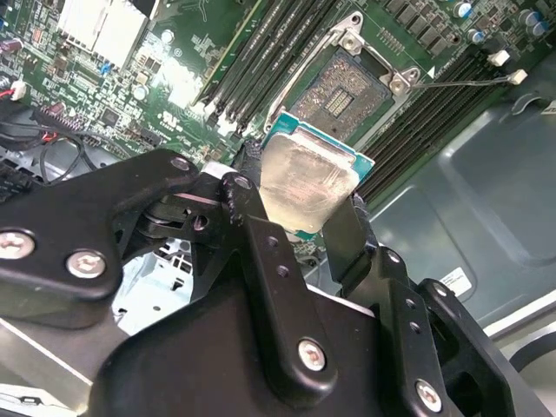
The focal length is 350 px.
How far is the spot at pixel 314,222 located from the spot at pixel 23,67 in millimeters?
238 mm
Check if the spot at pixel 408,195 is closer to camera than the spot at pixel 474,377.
no
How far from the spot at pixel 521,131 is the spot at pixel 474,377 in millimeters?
199 mm
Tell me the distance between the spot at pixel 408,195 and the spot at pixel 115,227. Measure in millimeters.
249 mm
